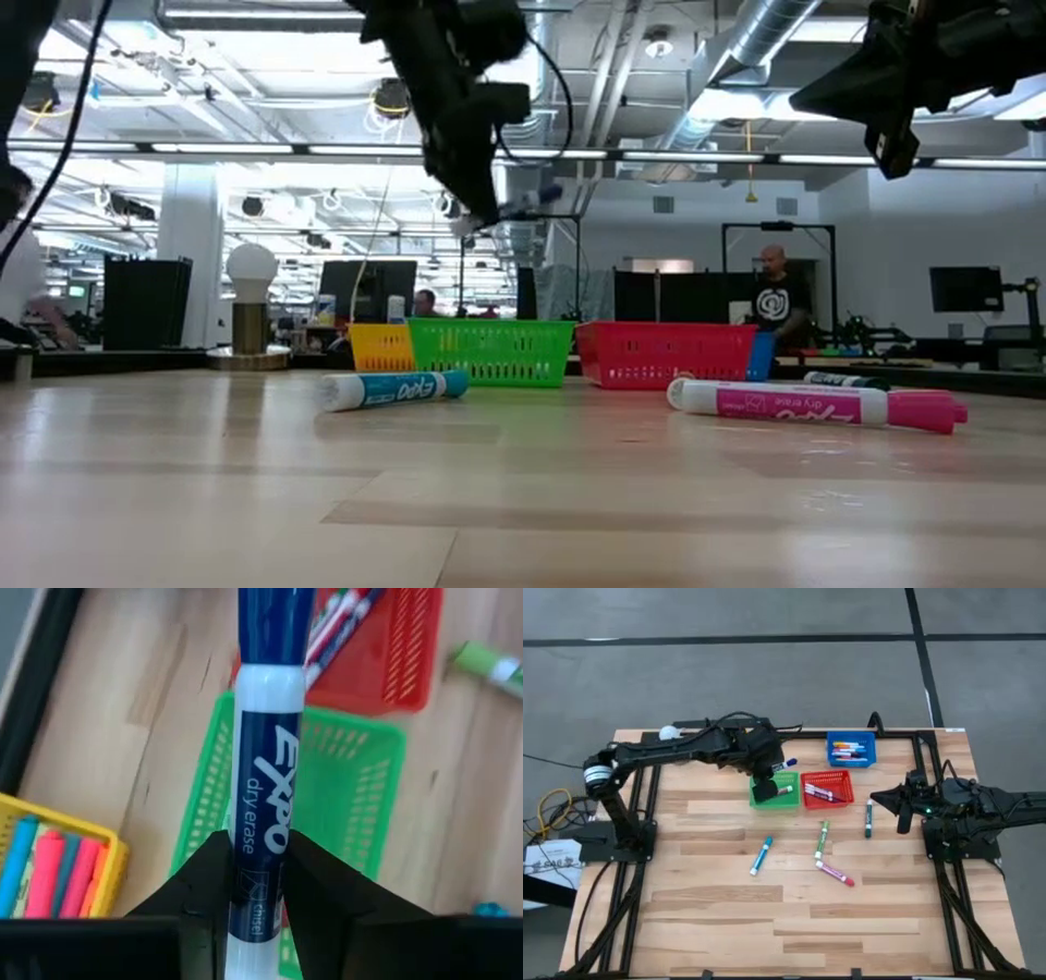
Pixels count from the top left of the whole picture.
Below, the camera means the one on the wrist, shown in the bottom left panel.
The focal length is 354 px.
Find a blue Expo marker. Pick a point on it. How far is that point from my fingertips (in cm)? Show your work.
Where the fingertips would meet: at (258, 849), depth ≈ 11.0 cm
Blue Expo marker: at (264, 752), depth ≈ 8.1 cm
Ahead = object depth - fingertip depth = 8.1 - 11.0 = -2.9 cm
Right of the fingertips ≈ -0.1 cm
Down from the fingertips ≈ -2.7 cm
Total distance = sqrt(ahead^2 + right^2 + down^2) = sqrt((-2.9)^2 + (-0.1)^2 + (-2.7)^2) = 4.0 cm
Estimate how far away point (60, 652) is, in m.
0.30
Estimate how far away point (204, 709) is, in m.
0.28
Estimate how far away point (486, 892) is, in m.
0.24
